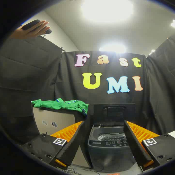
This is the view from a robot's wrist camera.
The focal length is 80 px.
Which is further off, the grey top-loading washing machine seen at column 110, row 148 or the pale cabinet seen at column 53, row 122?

the pale cabinet

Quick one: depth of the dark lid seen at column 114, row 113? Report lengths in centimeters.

~58.4 centimeters

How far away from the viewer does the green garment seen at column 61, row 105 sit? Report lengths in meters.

~0.418 meters

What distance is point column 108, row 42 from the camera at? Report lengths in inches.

~83.0 inches

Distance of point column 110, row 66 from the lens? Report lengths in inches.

~51.6 inches

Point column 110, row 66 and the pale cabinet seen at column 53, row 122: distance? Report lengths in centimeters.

~127.1 centimeters

